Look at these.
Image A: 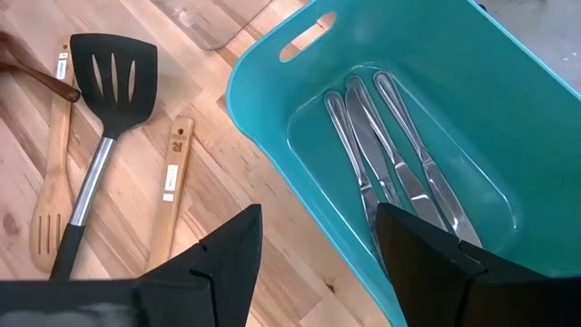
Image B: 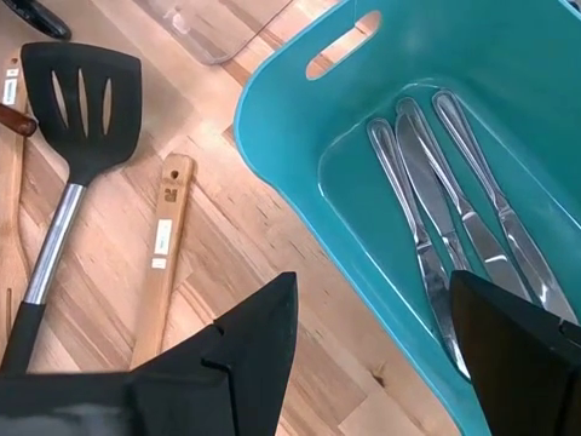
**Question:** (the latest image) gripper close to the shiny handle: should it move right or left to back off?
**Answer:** right

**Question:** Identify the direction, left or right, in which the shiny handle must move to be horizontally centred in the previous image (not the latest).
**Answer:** right

